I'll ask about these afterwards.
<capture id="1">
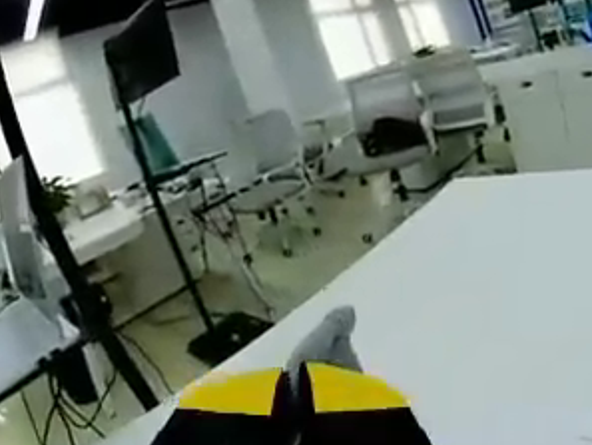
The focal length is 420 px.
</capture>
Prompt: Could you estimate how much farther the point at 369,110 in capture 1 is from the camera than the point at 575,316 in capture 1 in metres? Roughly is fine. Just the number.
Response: 2.3

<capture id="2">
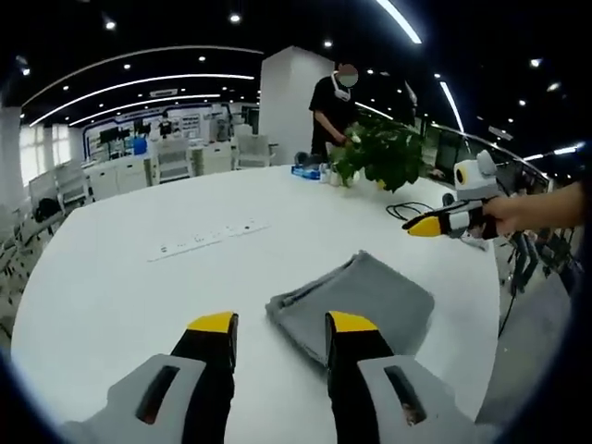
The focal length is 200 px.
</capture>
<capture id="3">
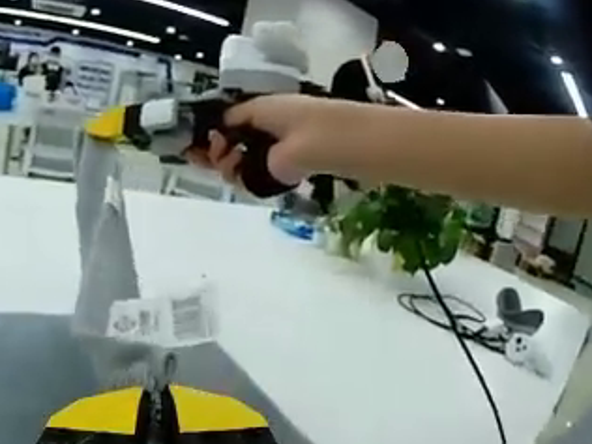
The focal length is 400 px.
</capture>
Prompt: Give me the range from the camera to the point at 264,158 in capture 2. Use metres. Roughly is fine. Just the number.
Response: 2.7

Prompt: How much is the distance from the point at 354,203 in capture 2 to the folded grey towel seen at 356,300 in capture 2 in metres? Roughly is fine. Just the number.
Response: 0.5

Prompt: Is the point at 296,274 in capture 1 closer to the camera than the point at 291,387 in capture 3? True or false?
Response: False

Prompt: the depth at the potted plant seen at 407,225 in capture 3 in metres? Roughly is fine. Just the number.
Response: 0.9

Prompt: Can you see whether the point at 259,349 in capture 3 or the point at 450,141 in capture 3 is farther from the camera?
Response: point at 259,349 in capture 3

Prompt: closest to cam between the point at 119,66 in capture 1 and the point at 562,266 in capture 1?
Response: point at 562,266 in capture 1

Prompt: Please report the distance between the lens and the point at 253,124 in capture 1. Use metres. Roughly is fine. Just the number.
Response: 3.5

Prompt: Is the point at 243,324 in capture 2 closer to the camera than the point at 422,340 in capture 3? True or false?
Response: True

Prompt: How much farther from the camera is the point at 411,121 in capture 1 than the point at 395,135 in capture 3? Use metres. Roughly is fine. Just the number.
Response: 2.2

